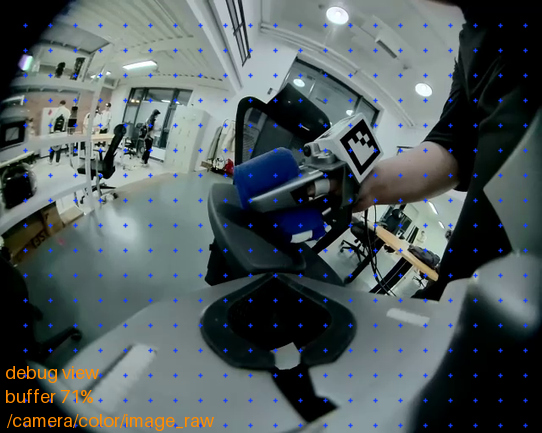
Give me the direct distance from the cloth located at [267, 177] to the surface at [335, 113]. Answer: 514 centimetres
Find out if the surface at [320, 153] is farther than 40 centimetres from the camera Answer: no
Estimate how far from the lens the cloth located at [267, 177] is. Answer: 17 centimetres
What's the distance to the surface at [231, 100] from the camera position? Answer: 286 centimetres
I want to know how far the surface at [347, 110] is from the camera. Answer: 339 centimetres
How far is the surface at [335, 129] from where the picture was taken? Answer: 15 centimetres
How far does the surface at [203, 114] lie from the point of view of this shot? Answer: 263 centimetres
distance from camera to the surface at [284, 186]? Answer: 16 centimetres
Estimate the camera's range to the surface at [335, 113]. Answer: 346 centimetres
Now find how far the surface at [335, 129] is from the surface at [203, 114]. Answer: 401 centimetres
